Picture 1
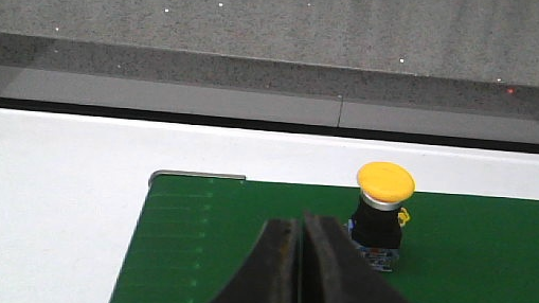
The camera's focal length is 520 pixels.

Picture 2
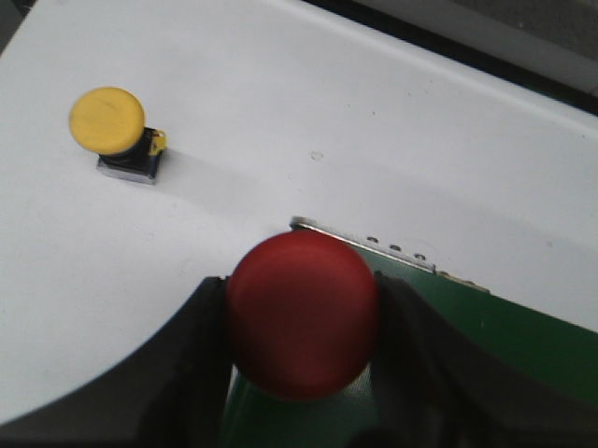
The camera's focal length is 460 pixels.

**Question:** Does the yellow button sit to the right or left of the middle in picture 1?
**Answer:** right

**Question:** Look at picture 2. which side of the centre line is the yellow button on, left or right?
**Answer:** left

